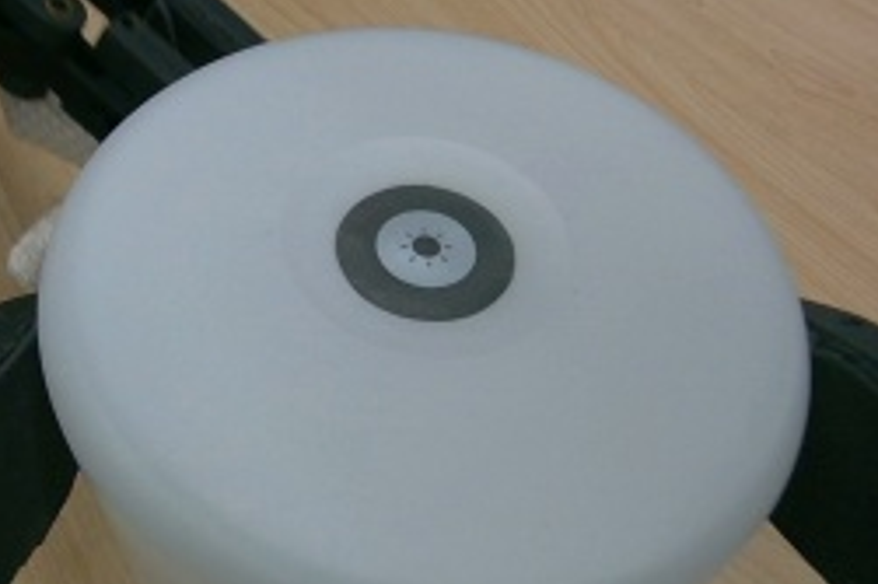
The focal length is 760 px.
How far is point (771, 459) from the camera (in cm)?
6.6
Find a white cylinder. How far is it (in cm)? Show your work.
Pixel: (425, 361)
Edges: (43, 363), (806, 363)
Apparent span = 806 - 43 = 763 px
Physical span ≈ 7.2 cm
Distance from the camera = focal length · physical span / apparent span = 760 · 7.2 / 763 = 7.2 cm
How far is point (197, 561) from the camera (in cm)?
6.0
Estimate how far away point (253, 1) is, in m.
0.32
